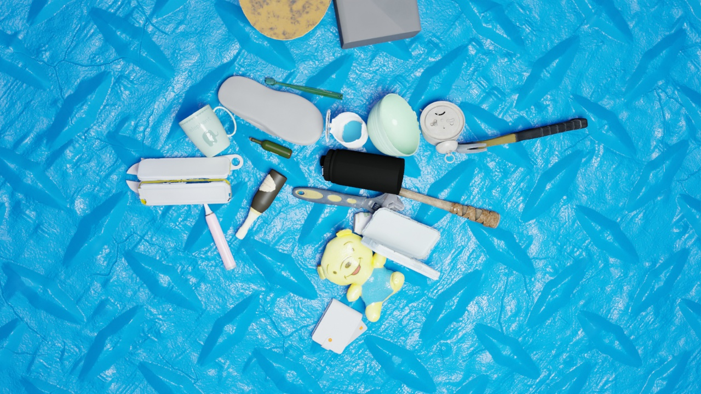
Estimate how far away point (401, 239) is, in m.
1.136
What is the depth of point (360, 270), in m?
1.182
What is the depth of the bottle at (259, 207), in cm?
120.5
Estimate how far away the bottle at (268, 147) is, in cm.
120.3
